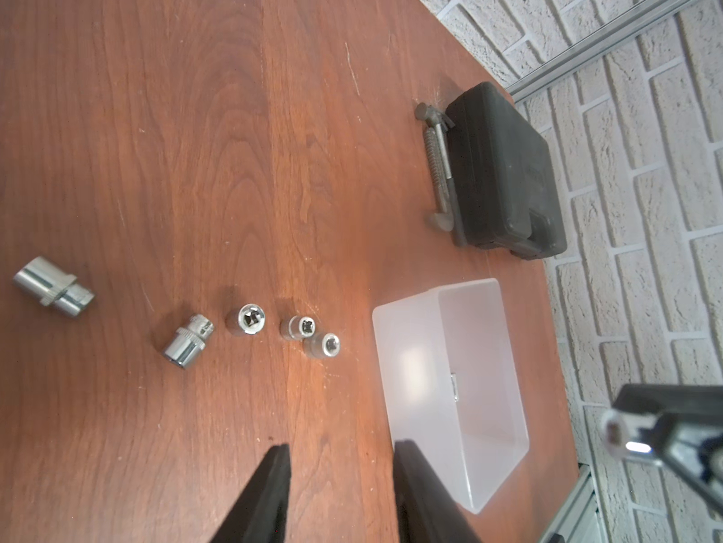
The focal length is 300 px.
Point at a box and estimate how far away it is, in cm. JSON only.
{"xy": [415, 375], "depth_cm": 22.9}
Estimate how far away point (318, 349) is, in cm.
20.7
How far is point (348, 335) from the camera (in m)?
0.249
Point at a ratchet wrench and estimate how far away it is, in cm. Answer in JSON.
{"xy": [438, 159], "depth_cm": 38.0}
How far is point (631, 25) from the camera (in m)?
0.538
